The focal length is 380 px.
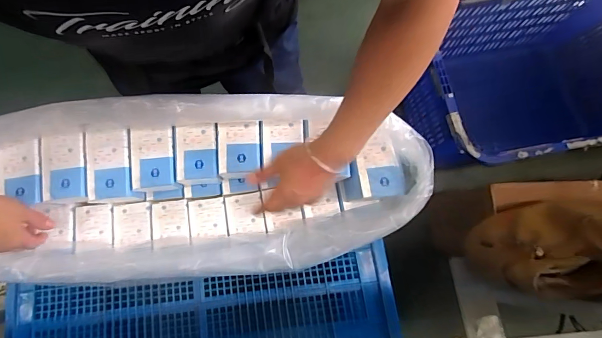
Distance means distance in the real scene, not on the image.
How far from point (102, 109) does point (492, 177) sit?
3.801ft

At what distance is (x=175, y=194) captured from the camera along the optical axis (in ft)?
2.053

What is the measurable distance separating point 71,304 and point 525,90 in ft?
5.234

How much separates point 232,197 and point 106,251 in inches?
8.92

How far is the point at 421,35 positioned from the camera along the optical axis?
1.292 feet

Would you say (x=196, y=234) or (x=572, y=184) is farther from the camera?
(x=572, y=184)

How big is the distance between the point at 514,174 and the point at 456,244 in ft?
0.972

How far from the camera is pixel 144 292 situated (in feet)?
2.494

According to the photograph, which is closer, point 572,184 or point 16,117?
point 16,117

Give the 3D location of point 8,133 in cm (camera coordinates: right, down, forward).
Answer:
(-42.9, -5.1, 49.4)

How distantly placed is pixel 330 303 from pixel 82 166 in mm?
543

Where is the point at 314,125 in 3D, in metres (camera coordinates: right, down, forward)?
(0.017, -0.069, 0.588)

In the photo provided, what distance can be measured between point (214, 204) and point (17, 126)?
0.320 meters

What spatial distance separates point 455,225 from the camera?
3.930ft

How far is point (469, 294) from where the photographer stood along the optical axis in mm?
1162

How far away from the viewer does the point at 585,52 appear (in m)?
1.350

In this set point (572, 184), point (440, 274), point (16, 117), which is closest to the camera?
point (16, 117)

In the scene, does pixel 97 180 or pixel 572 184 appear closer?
pixel 97 180

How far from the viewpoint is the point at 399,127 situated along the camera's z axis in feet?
1.758

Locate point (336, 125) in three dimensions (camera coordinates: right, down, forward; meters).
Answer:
(0.041, -0.055, 0.469)

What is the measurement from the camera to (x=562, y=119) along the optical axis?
4.624 feet

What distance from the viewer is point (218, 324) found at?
2.517ft

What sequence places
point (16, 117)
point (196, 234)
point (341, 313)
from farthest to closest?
point (341, 313), point (196, 234), point (16, 117)
